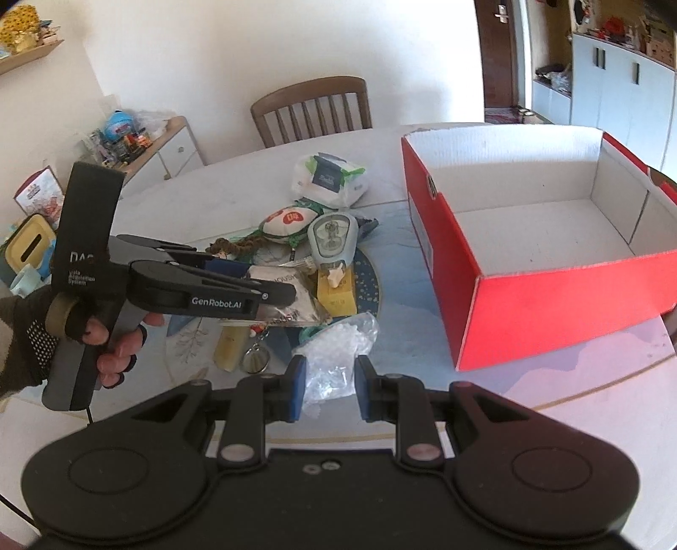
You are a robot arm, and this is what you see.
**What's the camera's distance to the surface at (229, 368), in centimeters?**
26.7 centimeters

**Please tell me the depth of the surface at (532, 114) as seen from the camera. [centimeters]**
208.9 centimeters

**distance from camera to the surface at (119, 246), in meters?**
0.170 meters

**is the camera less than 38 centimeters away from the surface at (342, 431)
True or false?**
True

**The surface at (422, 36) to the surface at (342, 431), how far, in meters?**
1.331 meters

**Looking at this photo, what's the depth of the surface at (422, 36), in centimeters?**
89.9 centimeters

